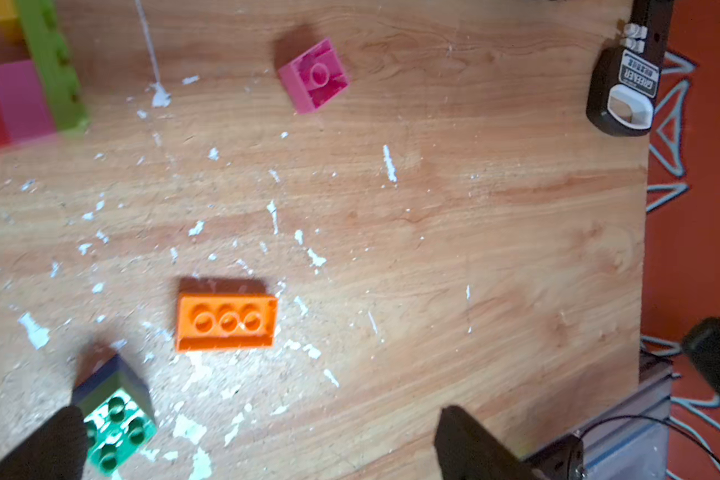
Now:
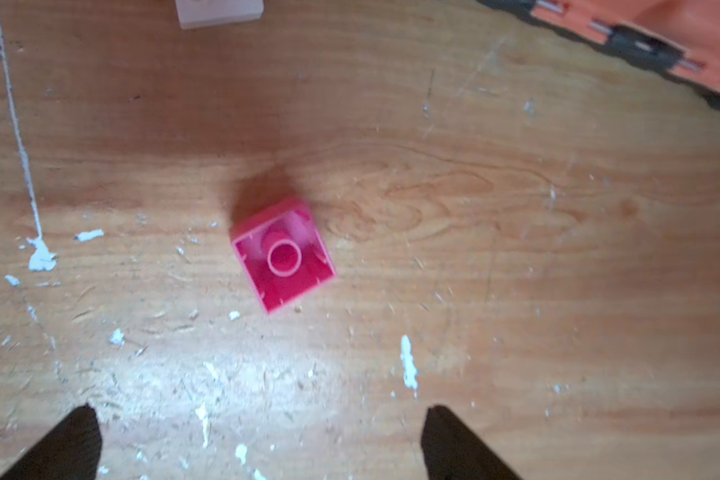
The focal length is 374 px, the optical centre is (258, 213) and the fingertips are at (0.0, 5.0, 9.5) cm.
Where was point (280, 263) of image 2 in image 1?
[317, 79]
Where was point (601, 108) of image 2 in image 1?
out of view
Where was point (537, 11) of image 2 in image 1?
out of view
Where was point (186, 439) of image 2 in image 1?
[263, 229]
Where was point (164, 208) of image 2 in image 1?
[235, 60]
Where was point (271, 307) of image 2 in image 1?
[311, 110]
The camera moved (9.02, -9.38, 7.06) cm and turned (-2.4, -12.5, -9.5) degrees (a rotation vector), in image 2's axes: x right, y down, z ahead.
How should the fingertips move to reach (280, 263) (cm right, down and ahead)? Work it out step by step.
Same point in image 1: (317, 79)
Lens distortion: small, but non-square pixels can throw off triangulation
Depth ≈ 14.5 cm
Right of the camera = (x - centre x) × depth / focal length = (280 - 258) × 14.5 / 374 = 0.9 cm
Down from the camera = (y - centre y) × depth / focal length = (263 - 213) × 14.5 / 374 = 1.9 cm
Offset = (right, down, depth) - fingertips = (0.9, 1.9, 14.5) - (0.0, 5.0, 9.5) = (0.9, -3.1, 5.0) cm
Would closing now pinch that exact spot? no
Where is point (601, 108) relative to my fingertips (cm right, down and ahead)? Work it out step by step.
Same point in image 1: out of view, so can't triangulate
Depth ≈ 17.8 cm
Right of the camera ≈ 16.4 cm
Down from the camera ≈ -4.7 cm
Offset = (right, down, depth) - fingertips = (16.4, -4.7, 17.8) - (0.0, 5.0, 9.5) = (16.4, -9.7, 8.3) cm
Would closing now pinch that exact spot? no
